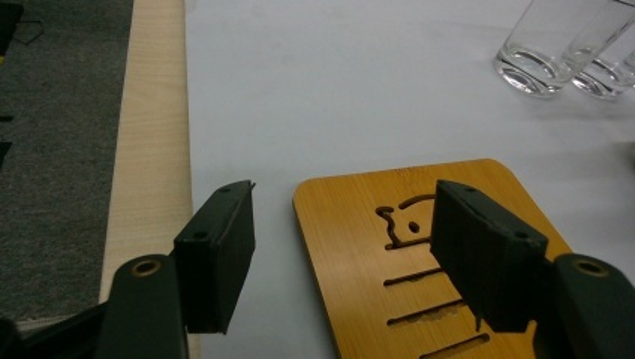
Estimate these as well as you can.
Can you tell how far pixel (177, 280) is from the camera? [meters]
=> 0.067 m.
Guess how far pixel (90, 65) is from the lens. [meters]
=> 1.108 m.
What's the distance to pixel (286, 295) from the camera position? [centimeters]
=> 13.8 cm.
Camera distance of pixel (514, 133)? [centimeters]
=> 24.7 cm.
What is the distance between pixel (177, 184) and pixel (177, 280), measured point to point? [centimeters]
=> 12.6 cm.
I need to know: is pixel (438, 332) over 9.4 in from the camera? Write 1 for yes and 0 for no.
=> 0
